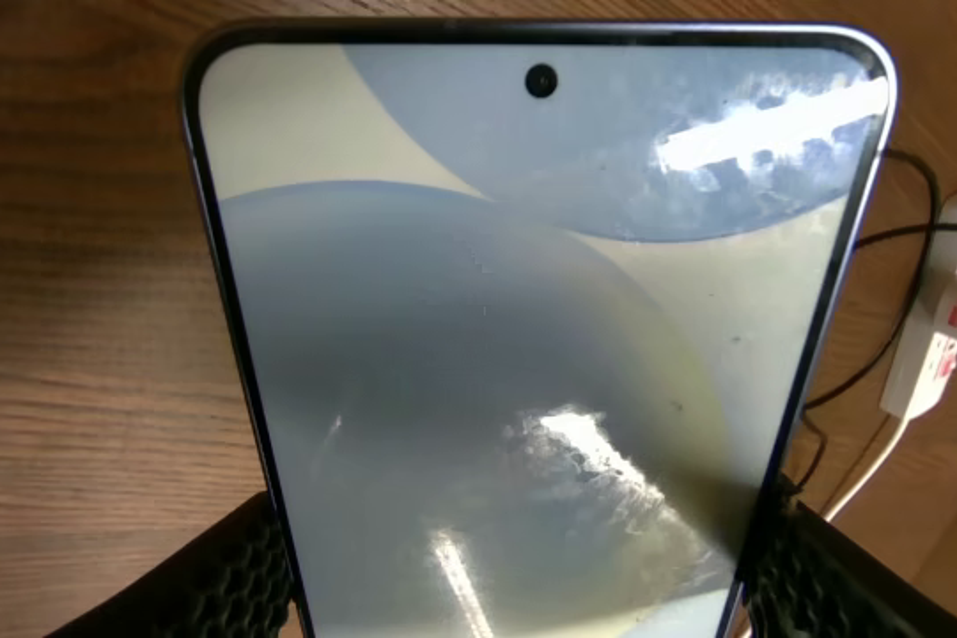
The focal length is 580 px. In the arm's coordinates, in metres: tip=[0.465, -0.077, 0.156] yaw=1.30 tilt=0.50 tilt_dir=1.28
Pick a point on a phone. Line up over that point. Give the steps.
Phone: at (532, 210)
Spot straight below the gripper: (489, 524)
Error right in the picture ~ 0.002 m
Error up in the picture ~ 0.054 m
Picture right, in the arm's axes = (cos(yaw), sin(yaw)) = (cos(1.30), sin(1.30)) = (0.267, 0.964)
Picture up, in the arm's axes = (-sin(yaw), cos(yaw)) = (-0.964, 0.267)
Move = error right * picture right + error up * picture up = 0.002 * (0.267, 0.964) + 0.054 * (-0.964, 0.267) = (-0.052, 0.016) m
Target = tip + move = (0.465, -0.077) + (-0.052, 0.016) = (0.413, -0.061) m
Length of the move = sqrt((-0.052)**2 + 0.016**2) = 0.054 m
Lined up already (within 0.02 m)? 0.054 >= 0.02, so no
